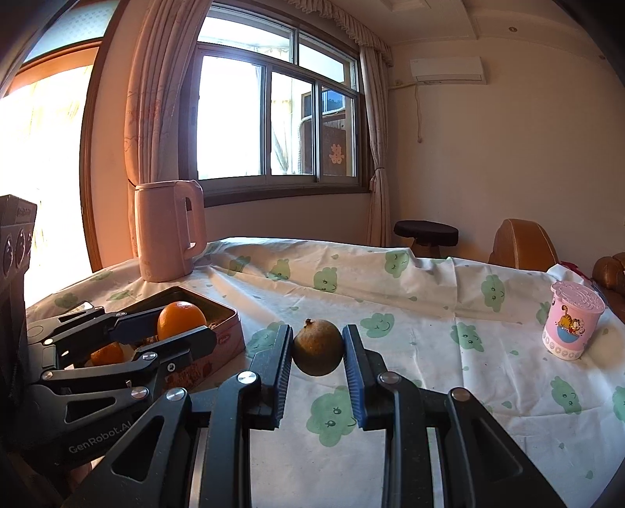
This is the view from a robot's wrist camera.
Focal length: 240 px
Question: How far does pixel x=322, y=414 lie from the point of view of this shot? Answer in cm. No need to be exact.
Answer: about 18 cm

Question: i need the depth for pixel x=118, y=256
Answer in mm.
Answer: about 860 mm

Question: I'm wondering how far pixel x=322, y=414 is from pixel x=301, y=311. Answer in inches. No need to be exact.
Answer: about 7 in

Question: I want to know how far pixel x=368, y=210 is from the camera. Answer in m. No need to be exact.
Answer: about 2.34 m

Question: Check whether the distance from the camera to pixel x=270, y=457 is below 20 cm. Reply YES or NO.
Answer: YES

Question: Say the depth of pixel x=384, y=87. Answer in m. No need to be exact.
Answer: about 1.88 m

